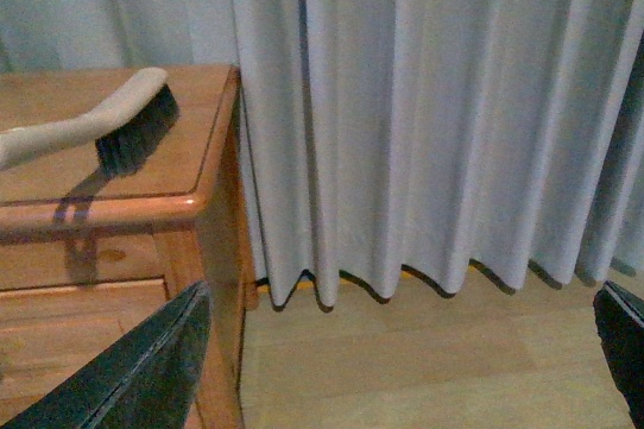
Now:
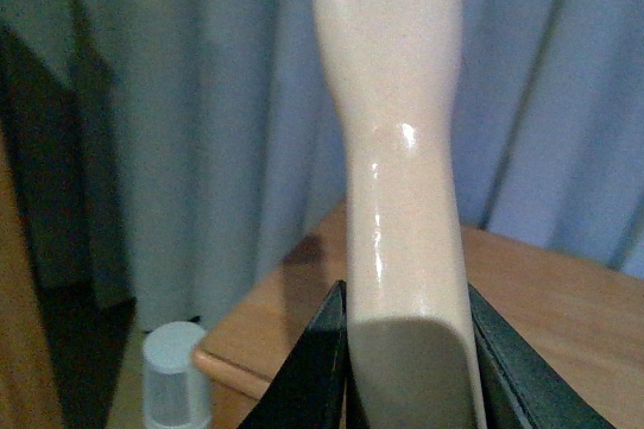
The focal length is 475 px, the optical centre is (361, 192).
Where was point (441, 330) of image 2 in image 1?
moved
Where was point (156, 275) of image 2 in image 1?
hidden
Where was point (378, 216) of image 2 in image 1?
out of view
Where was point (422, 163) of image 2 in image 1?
out of view
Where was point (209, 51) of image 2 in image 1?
out of view
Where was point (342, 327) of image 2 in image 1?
on the gripper
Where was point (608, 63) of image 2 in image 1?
out of view
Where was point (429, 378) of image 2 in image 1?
out of view
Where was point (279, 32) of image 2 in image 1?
out of view
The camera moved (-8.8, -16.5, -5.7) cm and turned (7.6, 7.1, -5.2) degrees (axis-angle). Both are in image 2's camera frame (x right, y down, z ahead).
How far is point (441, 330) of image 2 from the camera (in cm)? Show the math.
In image 1: it moved, so can't triangulate
Estimated depth ~ 7.9 cm
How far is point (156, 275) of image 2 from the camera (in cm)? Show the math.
In image 1: hidden, so can't triangulate
Estimated depth ~ 85.7 cm
